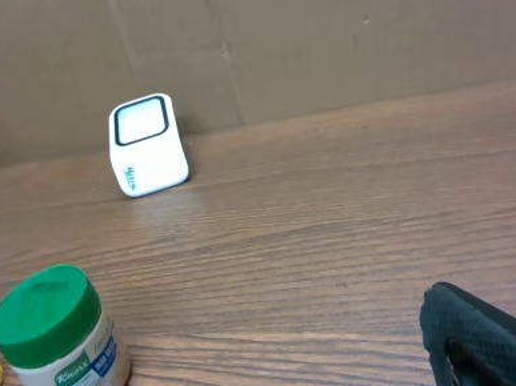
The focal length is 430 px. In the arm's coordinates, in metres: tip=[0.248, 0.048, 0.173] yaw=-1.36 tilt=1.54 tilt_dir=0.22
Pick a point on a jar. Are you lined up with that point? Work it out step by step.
Jar: pixel (58, 341)
Where the gripper would land if it went straight down: below the picture
Gap right in the picture ≈ -0.131 m
Gap up in the picture ≈ 0.108 m
Picture right, in the arm's axes = (cos(yaw), sin(yaw)) = (cos(-1.36), sin(-1.36)) = (0.209, -0.978)
Picture up, in the arm's axes = (-sin(yaw), cos(yaw)) = (0.978, 0.209)
Move = gap right × picture right + gap up × picture up = -0.131 × (0.209, -0.978) + 0.108 × (0.978, 0.209) = (0.078, 0.151) m
Target = tip + move = (0.248, 0.048) + (0.078, 0.151) = (0.326, 0.199) m
Distance to move = √(0.078² + 0.151²) = 0.170 m
Lined up (within 0.02 m)? 0.170 ≥ 0.02, so no
